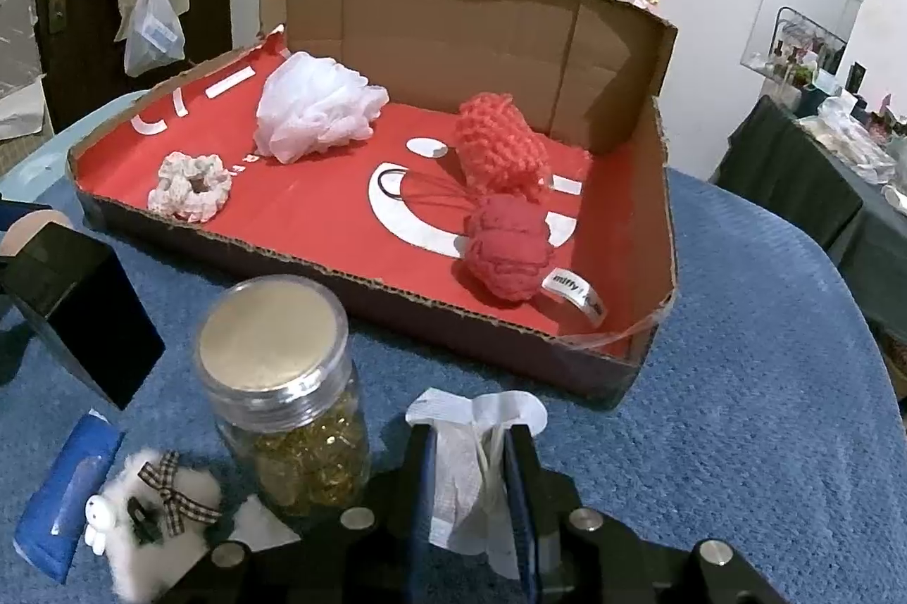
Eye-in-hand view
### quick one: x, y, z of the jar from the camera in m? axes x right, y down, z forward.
-0.045, 0.005, 0.091

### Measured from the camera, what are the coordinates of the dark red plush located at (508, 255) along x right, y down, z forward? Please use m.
0.018, -0.034, 0.194

